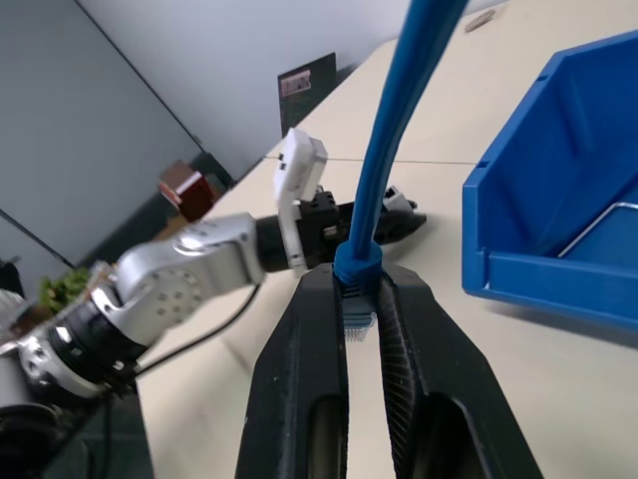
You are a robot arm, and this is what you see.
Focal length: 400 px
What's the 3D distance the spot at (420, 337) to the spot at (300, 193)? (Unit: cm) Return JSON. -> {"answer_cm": 23}
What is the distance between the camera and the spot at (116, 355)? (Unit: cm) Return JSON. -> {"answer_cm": 29}
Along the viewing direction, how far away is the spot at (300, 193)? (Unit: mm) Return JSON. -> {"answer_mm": 289}
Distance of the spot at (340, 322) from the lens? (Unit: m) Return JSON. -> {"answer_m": 0.07}
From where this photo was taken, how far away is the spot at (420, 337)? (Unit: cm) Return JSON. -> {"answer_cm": 7}
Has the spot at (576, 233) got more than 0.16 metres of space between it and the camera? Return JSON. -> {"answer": true}
